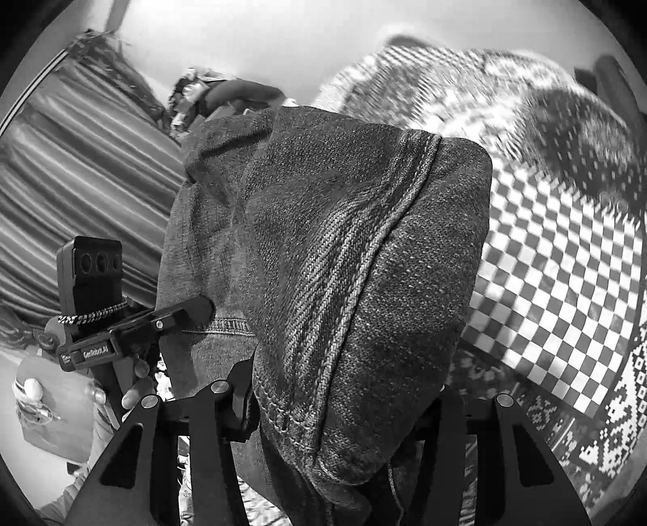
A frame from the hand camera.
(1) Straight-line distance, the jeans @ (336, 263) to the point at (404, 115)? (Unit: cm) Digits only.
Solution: 43.5
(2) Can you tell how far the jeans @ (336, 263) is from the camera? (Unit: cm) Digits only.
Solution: 5.8
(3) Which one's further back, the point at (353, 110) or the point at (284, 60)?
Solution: point at (284, 60)
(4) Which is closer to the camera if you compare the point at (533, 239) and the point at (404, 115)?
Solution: point at (533, 239)
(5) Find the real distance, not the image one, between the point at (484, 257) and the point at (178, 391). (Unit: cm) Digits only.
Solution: 28.3
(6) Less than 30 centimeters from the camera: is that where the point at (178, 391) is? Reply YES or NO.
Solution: YES
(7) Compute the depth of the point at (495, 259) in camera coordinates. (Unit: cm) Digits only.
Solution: 18.4
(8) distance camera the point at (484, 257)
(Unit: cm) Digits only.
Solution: 19.2
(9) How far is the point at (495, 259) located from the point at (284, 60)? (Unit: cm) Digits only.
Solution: 158.7
